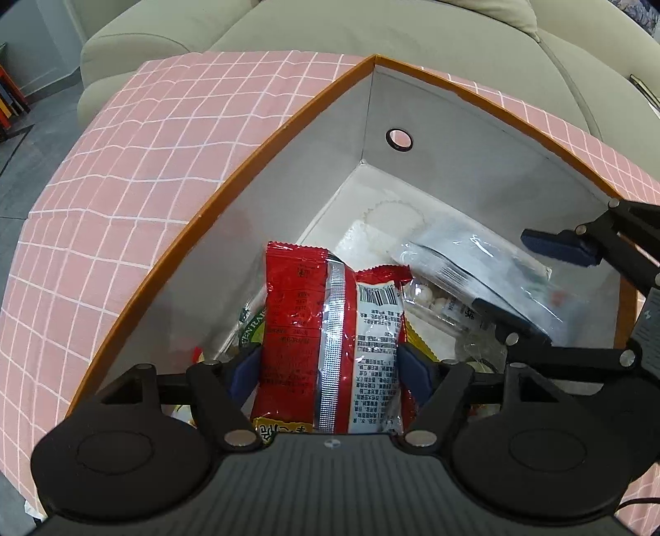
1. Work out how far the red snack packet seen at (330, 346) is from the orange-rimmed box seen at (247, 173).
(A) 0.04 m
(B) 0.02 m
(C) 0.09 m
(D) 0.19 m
C
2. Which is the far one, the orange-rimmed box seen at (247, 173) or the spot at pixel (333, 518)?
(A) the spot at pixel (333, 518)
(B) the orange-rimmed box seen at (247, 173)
B
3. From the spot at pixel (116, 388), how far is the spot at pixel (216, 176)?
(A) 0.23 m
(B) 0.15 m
A
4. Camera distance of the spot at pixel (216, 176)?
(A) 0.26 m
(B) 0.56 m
A
